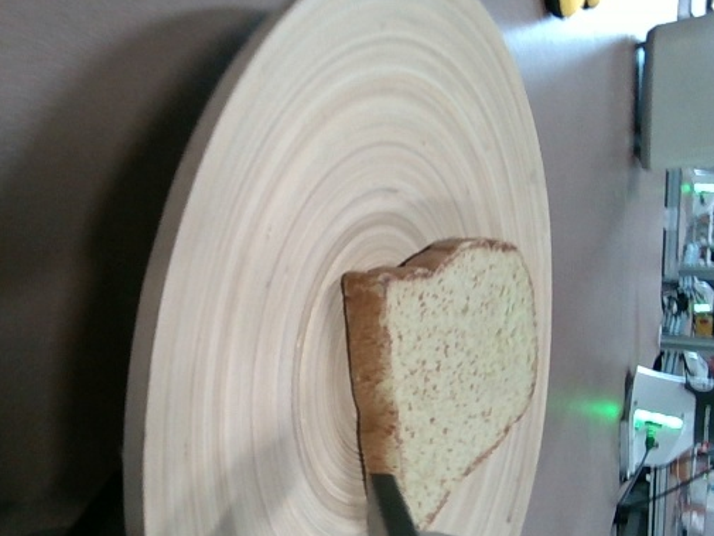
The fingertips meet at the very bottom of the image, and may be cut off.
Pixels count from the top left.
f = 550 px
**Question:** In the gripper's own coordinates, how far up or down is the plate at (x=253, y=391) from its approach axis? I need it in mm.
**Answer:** Up 37mm

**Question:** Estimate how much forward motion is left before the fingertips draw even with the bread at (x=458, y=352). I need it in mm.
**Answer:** About 94mm

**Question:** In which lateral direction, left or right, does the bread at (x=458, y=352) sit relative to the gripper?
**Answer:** Right

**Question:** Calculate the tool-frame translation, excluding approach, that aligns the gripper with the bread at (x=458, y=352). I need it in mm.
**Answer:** Right 90mm and up 34mm

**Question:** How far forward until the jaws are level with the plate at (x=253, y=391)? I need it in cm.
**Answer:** About 0.7cm

